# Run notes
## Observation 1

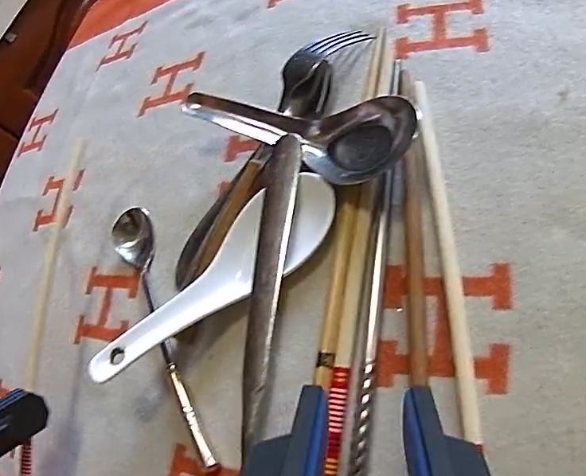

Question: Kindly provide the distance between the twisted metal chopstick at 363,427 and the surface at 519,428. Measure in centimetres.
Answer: 5.2 cm.

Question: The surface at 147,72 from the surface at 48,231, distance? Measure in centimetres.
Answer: 13.2 cm.

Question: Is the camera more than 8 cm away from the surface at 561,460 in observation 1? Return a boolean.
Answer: True

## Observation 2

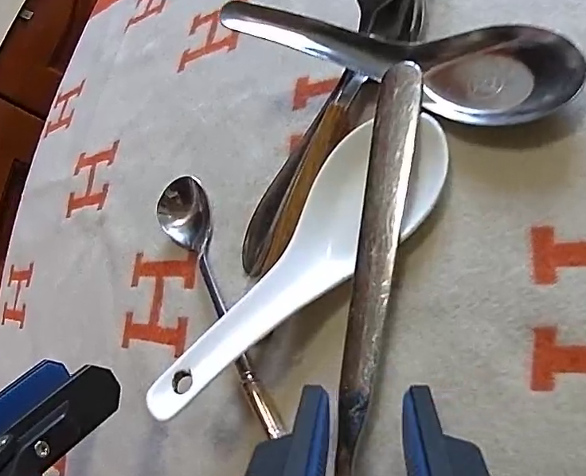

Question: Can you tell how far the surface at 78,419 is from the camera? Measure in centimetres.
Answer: 14.1 cm.

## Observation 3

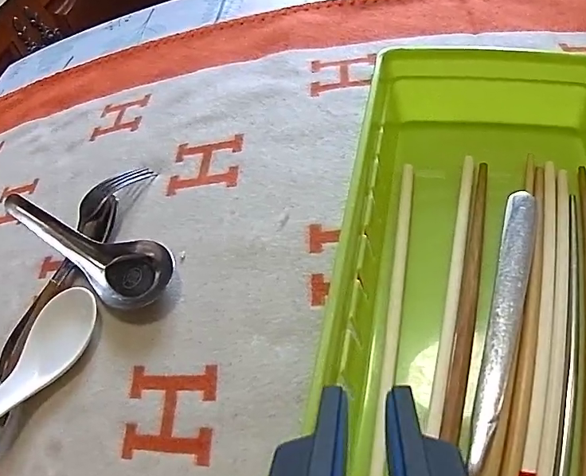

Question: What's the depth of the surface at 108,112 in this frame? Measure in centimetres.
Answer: 36.8 cm.

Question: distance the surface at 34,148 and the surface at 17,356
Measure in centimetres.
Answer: 21.2 cm.

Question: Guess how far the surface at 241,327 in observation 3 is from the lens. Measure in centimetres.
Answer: 21.7 cm.

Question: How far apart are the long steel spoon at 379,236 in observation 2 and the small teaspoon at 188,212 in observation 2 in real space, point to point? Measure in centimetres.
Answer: 9.1 cm.

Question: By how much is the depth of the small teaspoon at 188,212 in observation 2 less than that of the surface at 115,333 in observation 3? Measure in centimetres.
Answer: 3.7 cm.

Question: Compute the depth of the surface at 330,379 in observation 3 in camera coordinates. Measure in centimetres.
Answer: 14.9 cm.

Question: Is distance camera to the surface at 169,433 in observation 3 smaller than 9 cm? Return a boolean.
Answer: False

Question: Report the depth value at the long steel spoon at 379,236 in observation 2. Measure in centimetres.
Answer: 14.0 cm.

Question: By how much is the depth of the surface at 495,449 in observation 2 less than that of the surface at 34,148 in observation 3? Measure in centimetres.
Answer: 26.7 cm.

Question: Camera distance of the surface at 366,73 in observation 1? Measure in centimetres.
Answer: 22.6 cm.

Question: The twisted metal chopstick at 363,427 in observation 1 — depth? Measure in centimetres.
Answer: 15.4 cm.

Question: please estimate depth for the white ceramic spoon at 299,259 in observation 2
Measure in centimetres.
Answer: 15.4 cm.

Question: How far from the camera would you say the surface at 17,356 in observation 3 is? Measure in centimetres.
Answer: 23.6 cm.

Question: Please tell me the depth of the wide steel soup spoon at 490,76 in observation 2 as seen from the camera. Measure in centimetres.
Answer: 14.0 cm.

